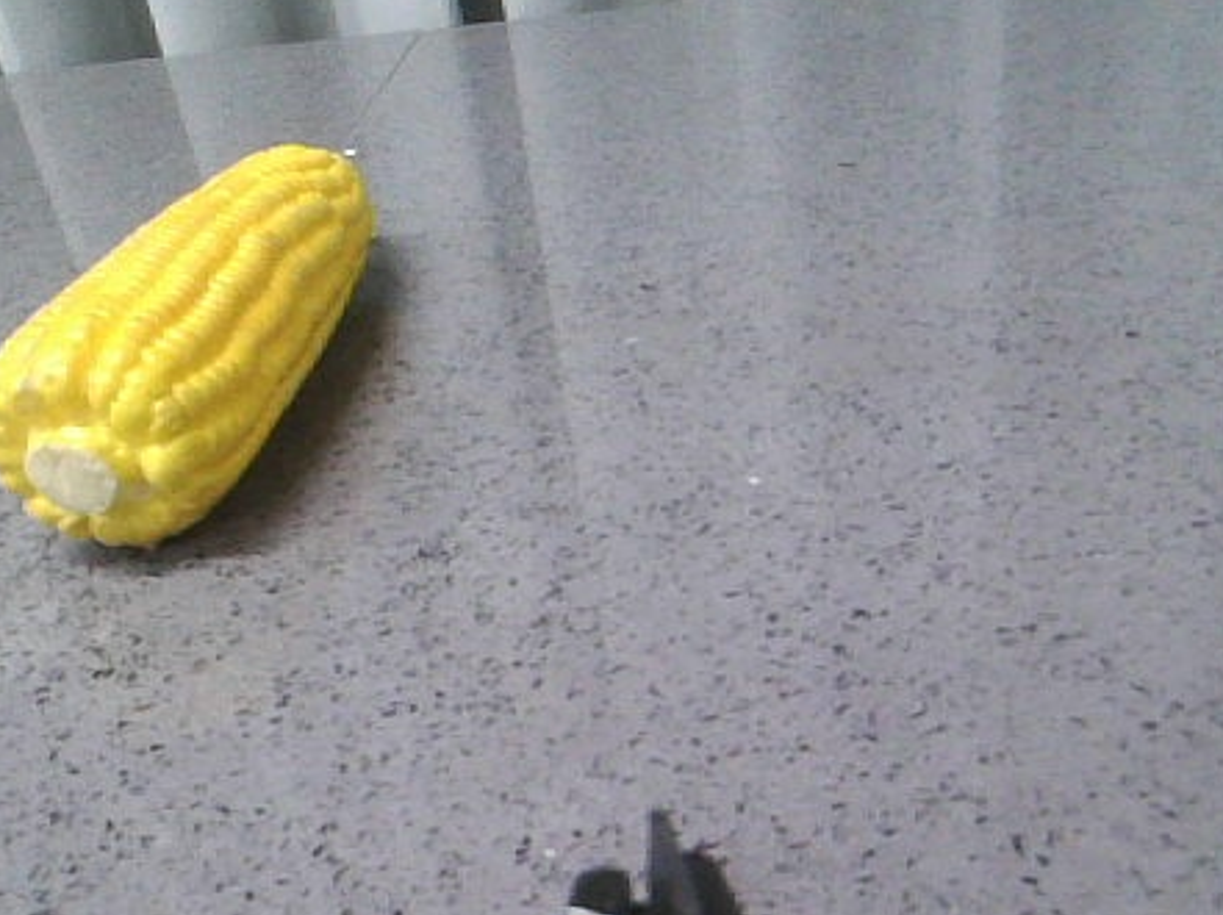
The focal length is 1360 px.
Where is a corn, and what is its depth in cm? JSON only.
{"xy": [128, 403], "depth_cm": 25.8}
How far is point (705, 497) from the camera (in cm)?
27.4
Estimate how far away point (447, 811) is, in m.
0.206
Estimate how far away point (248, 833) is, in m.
0.207
